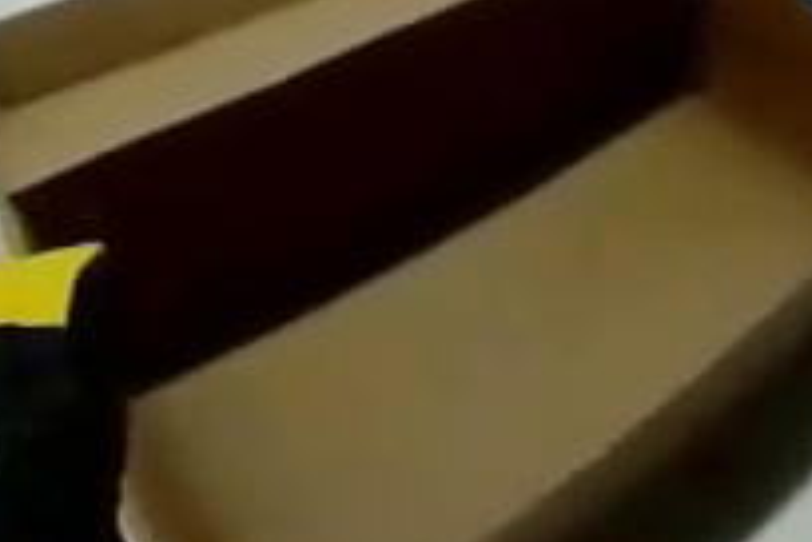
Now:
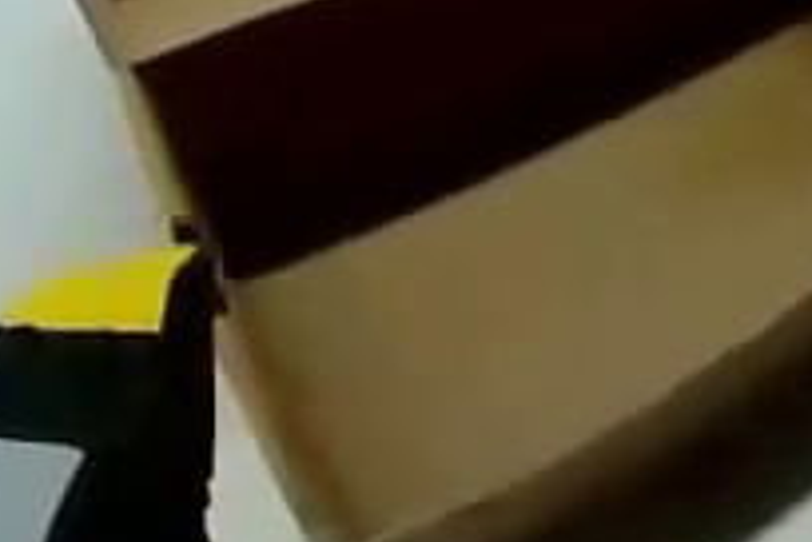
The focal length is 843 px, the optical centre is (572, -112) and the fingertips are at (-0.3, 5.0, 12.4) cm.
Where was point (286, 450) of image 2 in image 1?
out of view
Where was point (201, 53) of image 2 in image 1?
[78, 179]
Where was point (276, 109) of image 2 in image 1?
[159, 227]
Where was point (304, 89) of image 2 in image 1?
[177, 210]
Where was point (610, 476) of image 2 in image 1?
out of view
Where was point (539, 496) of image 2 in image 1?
out of view
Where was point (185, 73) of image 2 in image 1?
[62, 199]
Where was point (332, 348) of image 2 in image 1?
[227, 455]
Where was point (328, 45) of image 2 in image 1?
[205, 161]
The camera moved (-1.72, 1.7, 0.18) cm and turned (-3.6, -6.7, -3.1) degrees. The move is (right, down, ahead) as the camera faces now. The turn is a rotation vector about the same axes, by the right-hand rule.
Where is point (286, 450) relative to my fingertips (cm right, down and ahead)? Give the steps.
Same point in image 1: out of view, so can't triangulate
Estimated depth ≈ 13.2 cm
Right of the camera ≈ -5.6 cm
Down from the camera ≈ 11.1 cm
From the fingertips = (right, down, depth) - fingertips = (-5.6, 11.1, 13.2) - (-0.3, 5.0, 12.4) = (-5.3, 6.1, 0.8) cm
Would the fingertips close on that exact spot? no
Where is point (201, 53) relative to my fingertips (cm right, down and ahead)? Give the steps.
Same point in image 1: (78, 179)
Lens distortion: too large to triangulate
Estimated depth ≈ 22.3 cm
Right of the camera ≈ -10.7 cm
Down from the camera ≈ 4.8 cm
From the fingertips = (right, down, depth) - fingertips = (-10.7, 4.8, 22.3) - (-0.3, 5.0, 12.4) = (-10.4, -0.2, 9.9) cm
Would the fingertips close on that exact spot? no
